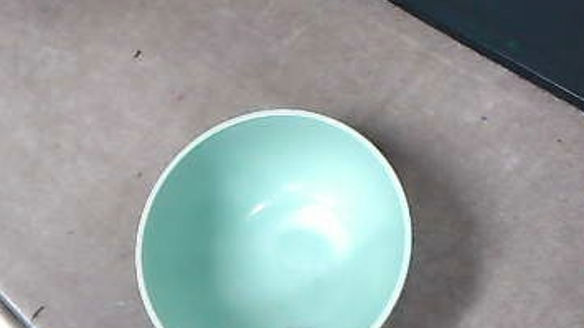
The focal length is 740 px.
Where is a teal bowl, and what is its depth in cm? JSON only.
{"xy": [273, 234], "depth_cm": 36.5}
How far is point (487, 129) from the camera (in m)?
0.353
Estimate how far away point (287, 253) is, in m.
0.361
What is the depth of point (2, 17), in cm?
48.4
